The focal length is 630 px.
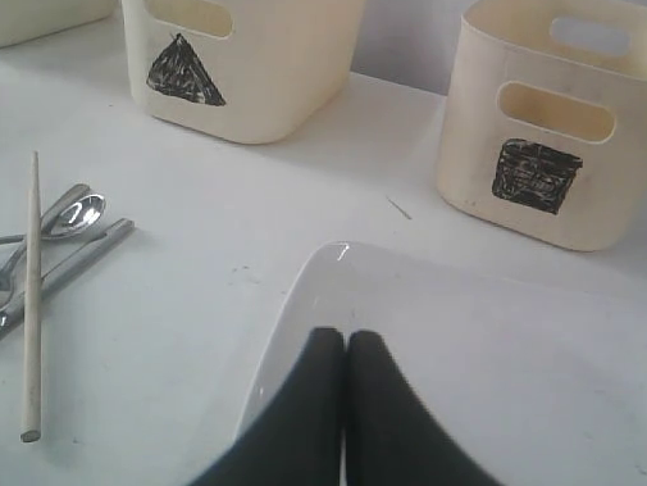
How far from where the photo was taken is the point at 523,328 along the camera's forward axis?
0.402 m

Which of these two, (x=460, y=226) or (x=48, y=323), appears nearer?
(x=48, y=323)

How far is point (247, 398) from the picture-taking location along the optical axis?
1.100 feet

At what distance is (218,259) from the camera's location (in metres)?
0.427

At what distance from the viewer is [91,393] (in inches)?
13.02

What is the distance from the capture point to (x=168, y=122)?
57.5cm

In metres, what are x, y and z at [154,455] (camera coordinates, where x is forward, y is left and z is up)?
(0.306, 0.078, -0.098)

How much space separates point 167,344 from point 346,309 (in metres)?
0.109

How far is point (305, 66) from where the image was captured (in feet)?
1.775

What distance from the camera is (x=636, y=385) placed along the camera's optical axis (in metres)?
0.374

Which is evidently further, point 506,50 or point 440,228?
point 440,228

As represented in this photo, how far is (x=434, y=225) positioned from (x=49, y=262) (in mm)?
272

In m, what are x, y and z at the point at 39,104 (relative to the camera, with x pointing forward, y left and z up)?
(0.573, 0.255, 0.125)

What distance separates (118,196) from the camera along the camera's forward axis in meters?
0.472

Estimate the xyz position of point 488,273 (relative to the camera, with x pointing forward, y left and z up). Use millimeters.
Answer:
(446, -117, -22)

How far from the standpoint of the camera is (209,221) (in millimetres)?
461

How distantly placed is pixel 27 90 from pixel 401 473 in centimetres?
61.4

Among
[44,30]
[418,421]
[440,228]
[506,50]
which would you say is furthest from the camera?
[44,30]

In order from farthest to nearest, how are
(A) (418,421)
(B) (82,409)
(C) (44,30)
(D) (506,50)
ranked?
(C) (44,30), (D) (506,50), (B) (82,409), (A) (418,421)

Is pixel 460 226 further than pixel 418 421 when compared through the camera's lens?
Yes

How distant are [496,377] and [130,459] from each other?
200 mm

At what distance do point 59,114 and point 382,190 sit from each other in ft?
0.959

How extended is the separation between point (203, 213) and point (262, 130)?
0.119 metres
